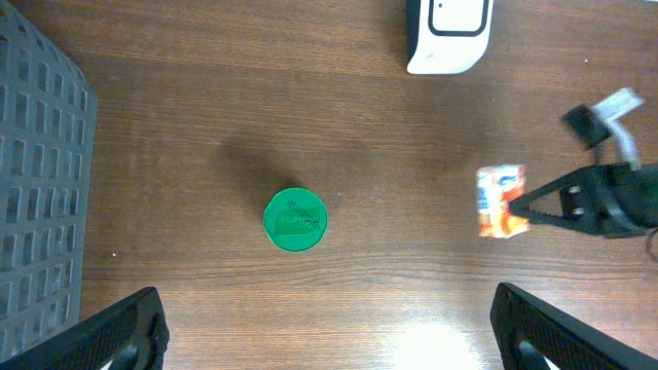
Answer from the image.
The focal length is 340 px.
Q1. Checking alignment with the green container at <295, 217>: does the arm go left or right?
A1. left

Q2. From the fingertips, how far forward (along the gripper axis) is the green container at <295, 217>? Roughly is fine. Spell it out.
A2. twenty-two centimetres

